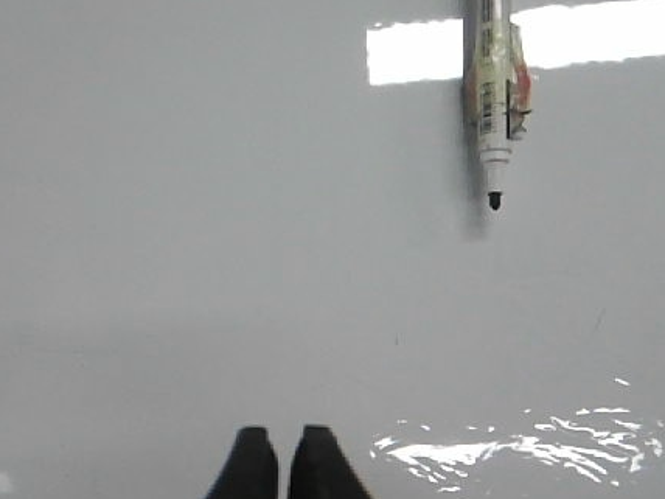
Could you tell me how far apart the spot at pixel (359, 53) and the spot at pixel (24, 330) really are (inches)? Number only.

8.2

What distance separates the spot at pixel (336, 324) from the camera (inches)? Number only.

13.9

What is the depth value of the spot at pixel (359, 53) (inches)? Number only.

14.9

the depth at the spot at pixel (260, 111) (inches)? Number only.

14.7

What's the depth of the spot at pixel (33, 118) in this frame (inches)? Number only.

14.8

